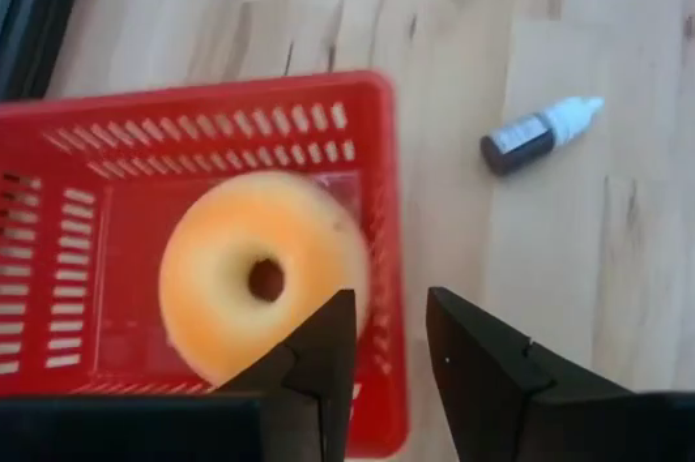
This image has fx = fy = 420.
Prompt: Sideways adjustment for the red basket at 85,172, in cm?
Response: 13 centimetres left

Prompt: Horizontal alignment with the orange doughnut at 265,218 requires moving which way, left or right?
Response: Left

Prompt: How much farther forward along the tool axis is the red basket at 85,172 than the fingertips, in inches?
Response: Around 3 inches

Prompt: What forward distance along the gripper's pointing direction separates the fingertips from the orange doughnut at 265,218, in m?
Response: Around 0.05 metres

